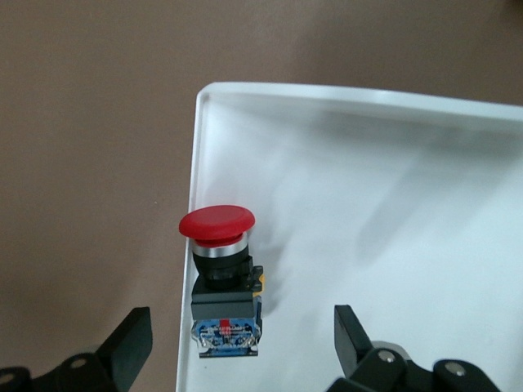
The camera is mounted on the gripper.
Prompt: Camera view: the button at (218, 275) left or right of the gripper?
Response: Left.

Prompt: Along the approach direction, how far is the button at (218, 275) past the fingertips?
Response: 0.045 meters.

